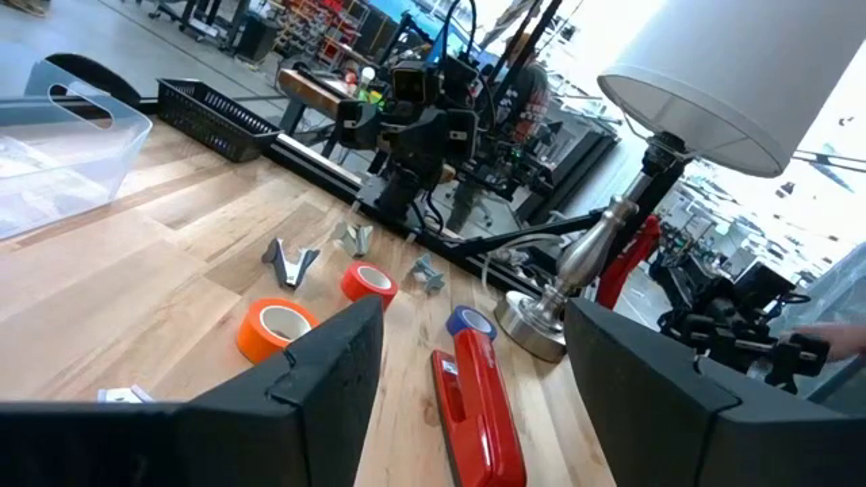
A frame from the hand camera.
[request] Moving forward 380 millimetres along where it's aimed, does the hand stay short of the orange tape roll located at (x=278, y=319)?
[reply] No.
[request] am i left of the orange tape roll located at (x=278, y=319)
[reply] No.
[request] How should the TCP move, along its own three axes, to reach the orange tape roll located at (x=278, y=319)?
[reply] 143 millimetres to the left / 126 millimetres down / 225 millimetres forward.
